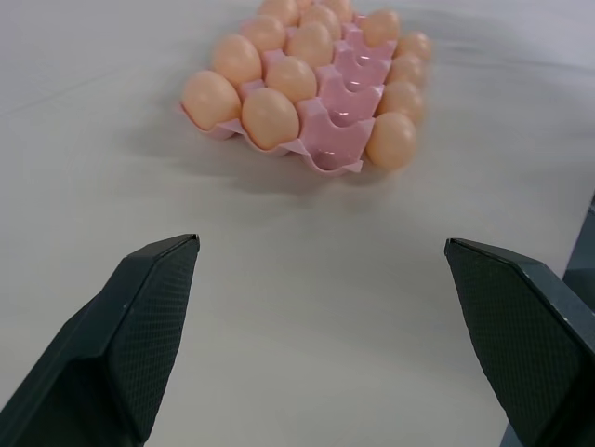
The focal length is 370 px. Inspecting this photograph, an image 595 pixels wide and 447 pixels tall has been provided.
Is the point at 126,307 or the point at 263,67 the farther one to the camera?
the point at 263,67

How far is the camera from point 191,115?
26.7 centimetres

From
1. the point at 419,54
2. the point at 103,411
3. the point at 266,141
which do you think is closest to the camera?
the point at 103,411

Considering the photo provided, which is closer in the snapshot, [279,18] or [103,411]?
[103,411]

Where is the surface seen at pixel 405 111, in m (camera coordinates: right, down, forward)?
(0.088, -0.093, 0.297)

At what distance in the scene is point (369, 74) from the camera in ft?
1.045

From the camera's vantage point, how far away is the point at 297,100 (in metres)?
0.280

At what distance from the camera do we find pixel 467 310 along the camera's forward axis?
9.2 cm

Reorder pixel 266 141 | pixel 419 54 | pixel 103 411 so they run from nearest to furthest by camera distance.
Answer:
pixel 103 411, pixel 266 141, pixel 419 54

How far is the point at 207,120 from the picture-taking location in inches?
10.41

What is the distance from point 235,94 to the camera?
0.269 metres

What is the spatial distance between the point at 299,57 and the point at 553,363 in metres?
0.290

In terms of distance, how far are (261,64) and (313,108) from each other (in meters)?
0.059

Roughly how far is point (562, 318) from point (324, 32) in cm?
29.6

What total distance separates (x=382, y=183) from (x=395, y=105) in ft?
0.233

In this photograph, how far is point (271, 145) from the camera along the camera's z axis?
26.2cm

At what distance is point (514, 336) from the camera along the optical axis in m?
0.072

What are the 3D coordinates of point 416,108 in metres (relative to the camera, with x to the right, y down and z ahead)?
(0.098, -0.095, 0.298)

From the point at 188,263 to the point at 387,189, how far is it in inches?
8.13

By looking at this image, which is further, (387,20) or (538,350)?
(387,20)

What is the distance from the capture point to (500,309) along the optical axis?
3.00 inches

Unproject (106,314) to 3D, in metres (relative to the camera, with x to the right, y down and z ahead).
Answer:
(-0.032, 0.015, 0.062)

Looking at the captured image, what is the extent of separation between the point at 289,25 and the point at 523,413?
339 millimetres
